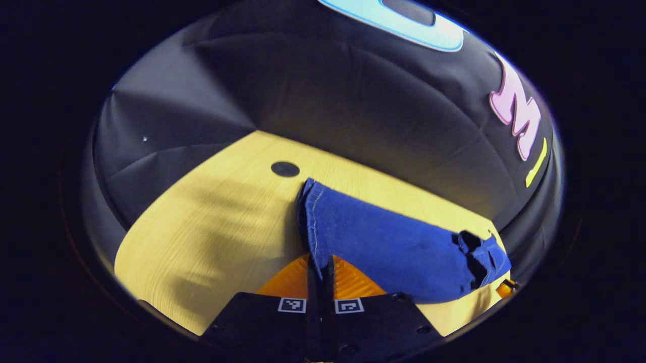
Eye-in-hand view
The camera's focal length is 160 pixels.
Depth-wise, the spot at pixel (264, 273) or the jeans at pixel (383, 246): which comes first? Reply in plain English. Looks like the spot at pixel (264, 273).
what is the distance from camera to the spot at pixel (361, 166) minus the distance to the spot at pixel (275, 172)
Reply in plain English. 11 cm behind.
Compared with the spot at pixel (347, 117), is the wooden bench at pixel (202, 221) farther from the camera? no
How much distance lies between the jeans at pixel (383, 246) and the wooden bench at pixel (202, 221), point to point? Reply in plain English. Roughly 25 cm.
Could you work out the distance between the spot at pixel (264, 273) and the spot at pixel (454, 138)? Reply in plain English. About 42 cm.
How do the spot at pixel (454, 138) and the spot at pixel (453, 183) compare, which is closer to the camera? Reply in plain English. The nearer one is the spot at pixel (454, 138).
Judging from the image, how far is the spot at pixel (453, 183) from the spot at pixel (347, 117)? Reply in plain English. Just about 36 cm.
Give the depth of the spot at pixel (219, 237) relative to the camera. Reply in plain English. Maybe 15 cm.
